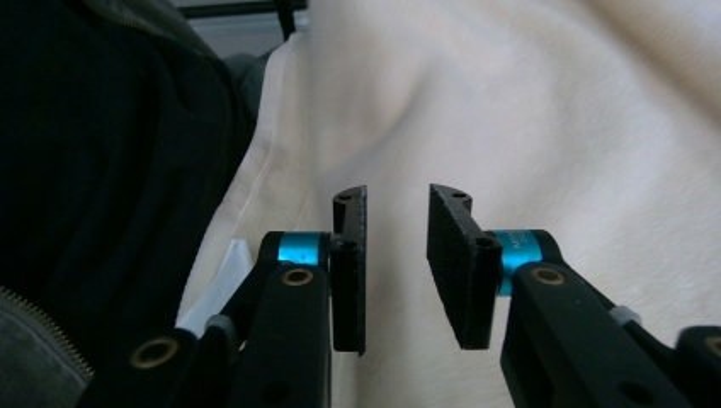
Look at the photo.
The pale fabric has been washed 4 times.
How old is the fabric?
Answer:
I can't tell the fabric's age from the photo.
9cm: is the spot at column 664, row 221 farther than that from the camera?
Answer:
yep
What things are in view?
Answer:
A cream fabric, a dark garment with a zipper, a small white piece of material, and a black gripper with blue bands are in view.
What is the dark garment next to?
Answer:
The dark garment is next to the cream fabric.
Quick one: depth of the small white tag at column 223, row 284?
Answer:
It's about 19.8cm away.
What distance separates the small white tag at column 223, row 284 from the spot at column 575, row 357?
Answer:
About 18.2cm apart.
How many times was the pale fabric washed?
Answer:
The pale fabric has been washed 4 times.
